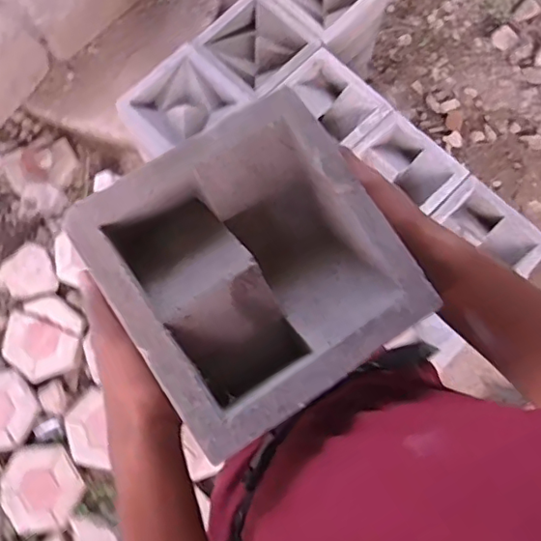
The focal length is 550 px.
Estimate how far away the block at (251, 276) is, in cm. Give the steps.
Opposite edges: (168, 151), (329, 390)
Real span ≈ 21.3 cm
Span in the image = √((329 - 168)² + (390 - 151)²) = 288 px
Distance = focal length · real span / span in the image = 550 · 21.3 / 288 = 40.7 cm
